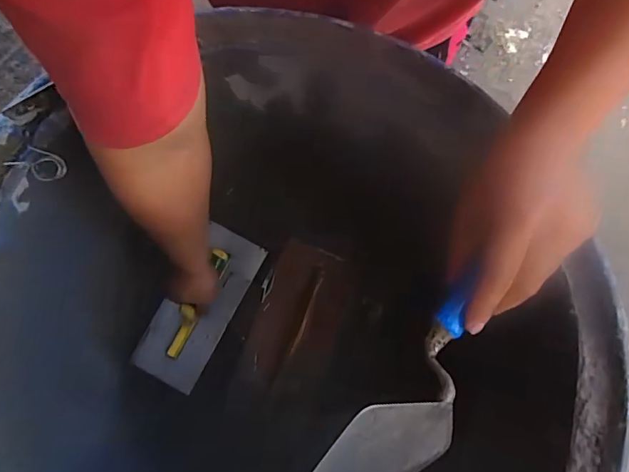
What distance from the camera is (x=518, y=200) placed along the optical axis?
1.026ft

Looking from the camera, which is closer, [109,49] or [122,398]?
[109,49]

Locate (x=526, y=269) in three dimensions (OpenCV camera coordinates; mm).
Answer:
(149, 24, 306)

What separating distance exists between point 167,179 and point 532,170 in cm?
29.2

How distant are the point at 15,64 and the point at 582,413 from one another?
1.652 meters

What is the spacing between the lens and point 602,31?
12.41 inches

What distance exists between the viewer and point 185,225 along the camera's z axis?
1.543ft

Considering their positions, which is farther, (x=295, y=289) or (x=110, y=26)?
(x=295, y=289)

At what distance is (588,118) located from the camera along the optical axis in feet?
1.031

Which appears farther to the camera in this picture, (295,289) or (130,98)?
(295,289)

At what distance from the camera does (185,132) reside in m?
0.347

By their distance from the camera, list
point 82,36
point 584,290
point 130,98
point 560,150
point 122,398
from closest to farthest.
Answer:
point 82,36, point 130,98, point 560,150, point 584,290, point 122,398

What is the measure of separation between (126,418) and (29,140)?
0.502 m

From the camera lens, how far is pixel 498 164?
13.08 inches

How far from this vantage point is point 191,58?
11.90 inches

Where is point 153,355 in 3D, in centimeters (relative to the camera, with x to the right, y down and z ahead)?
(-26.9, 20.0, 72.2)

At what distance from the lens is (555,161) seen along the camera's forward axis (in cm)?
31.1

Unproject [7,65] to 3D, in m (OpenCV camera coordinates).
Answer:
(-0.953, -0.529, 1.332)

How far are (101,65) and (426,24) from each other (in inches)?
13.00

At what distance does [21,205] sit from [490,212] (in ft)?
1.431

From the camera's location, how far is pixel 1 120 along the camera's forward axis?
369 mm

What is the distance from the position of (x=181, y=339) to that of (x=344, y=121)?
0.449 m

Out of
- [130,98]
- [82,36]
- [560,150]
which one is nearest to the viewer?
[82,36]
